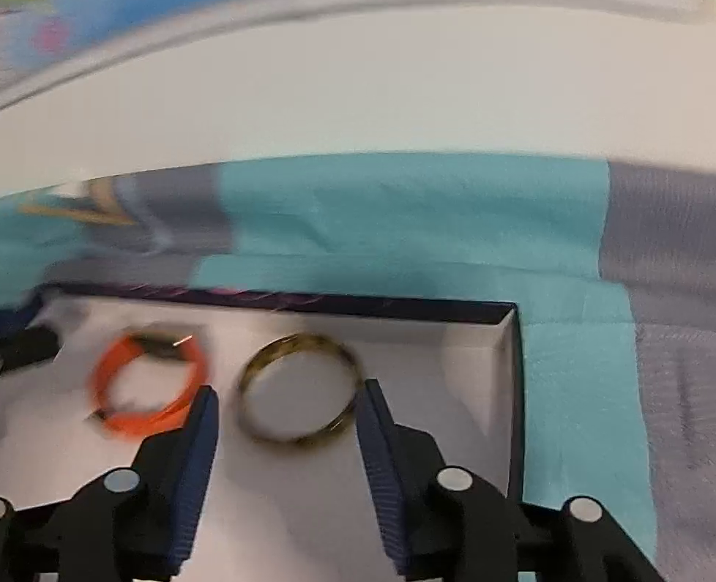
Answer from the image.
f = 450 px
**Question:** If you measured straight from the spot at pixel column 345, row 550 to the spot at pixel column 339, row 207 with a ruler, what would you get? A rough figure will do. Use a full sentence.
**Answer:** A straight line from the spot at pixel column 345, row 550 to the spot at pixel column 339, row 207 would be 0.20 metres long.

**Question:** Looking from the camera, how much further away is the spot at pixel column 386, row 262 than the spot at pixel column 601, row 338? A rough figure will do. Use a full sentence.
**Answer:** Along the optical axis, the spot at pixel column 386, row 262 lies beyond the spot at pixel column 601, row 338 by 0.08 metres.

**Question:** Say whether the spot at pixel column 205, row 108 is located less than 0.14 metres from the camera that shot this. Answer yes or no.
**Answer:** No

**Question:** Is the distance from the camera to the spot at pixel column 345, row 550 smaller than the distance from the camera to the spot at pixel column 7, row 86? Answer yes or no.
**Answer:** Yes

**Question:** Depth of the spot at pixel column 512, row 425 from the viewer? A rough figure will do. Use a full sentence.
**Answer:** The spot at pixel column 512, row 425 lies at roughly 0.16 metres from the camera.

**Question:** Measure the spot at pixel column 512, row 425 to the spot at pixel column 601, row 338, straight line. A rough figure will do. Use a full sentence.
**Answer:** In the real scene, the spot at pixel column 512, row 425 and the spot at pixel column 601, row 338 are separated by 0.07 metres, point to point.

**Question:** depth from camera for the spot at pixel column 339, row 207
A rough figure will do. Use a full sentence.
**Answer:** The distance between the lens and the spot at pixel column 339, row 207 is 0.28 metres.

